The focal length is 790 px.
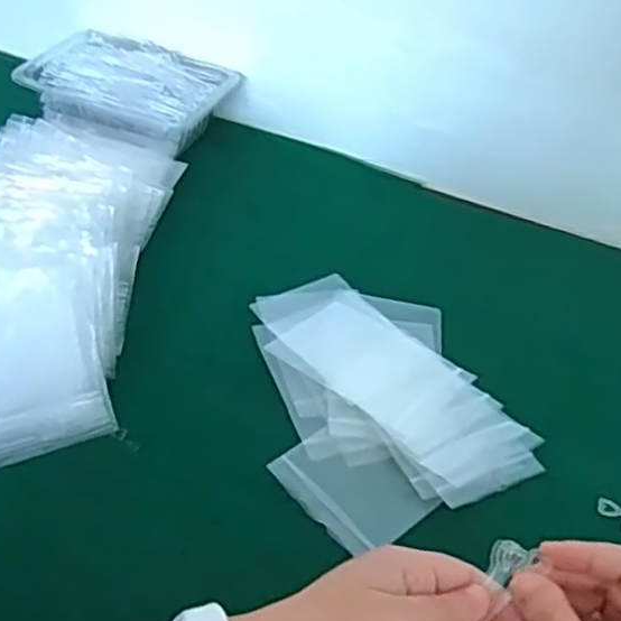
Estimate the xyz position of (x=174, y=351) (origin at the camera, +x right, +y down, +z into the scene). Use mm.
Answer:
(-92, 28, 529)

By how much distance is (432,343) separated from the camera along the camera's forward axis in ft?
1.915

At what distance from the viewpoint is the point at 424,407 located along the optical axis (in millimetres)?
514

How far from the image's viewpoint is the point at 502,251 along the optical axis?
0.709 metres

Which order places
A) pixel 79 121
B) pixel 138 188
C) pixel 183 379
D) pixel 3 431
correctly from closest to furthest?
pixel 3 431 → pixel 183 379 → pixel 138 188 → pixel 79 121

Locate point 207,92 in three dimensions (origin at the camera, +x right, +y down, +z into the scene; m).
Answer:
(-0.092, -0.194, 0.704)

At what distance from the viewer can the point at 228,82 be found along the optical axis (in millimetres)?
725

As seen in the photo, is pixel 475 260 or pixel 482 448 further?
pixel 475 260

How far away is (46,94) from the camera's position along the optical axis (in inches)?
27.01

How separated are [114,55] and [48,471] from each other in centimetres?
41.8

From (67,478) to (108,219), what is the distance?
0.176m

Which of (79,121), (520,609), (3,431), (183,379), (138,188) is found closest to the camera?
(520,609)

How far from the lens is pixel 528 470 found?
505 millimetres

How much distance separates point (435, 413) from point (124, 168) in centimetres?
27.7

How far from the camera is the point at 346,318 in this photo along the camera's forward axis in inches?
22.88

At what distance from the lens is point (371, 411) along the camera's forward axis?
20.00 inches

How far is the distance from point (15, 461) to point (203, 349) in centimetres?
14.5

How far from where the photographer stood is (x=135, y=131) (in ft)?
2.195

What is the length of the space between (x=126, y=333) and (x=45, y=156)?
150 mm

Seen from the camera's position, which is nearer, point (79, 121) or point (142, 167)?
point (142, 167)

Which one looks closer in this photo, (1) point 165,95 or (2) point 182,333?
(2) point 182,333

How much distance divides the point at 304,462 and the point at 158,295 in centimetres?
16.6

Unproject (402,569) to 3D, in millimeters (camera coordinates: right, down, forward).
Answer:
(43, 121, 370)
